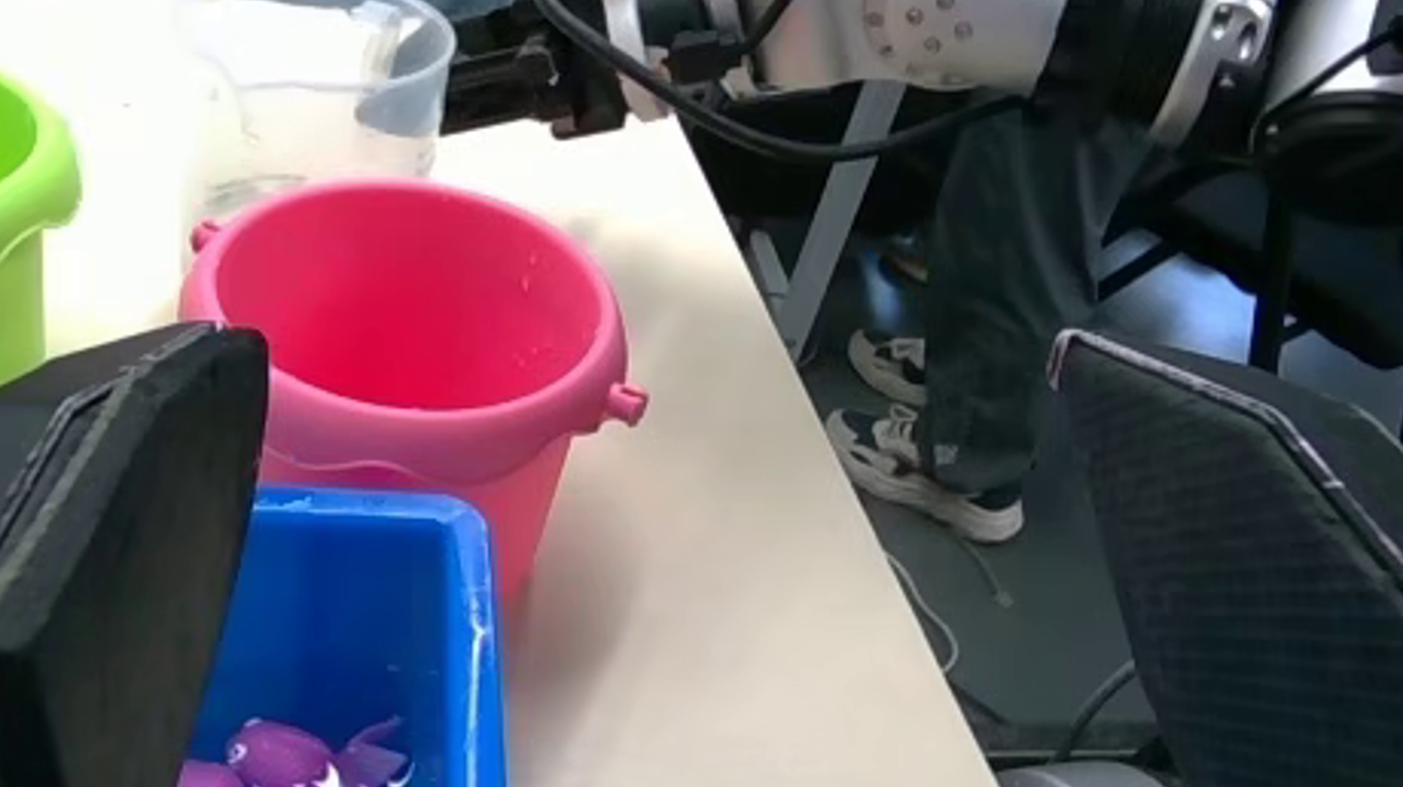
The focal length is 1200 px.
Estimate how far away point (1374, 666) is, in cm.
6.3
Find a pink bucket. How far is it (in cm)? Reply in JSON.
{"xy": [443, 337], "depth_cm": 35.3}
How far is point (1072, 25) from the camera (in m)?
0.375
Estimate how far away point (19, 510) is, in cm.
6.3
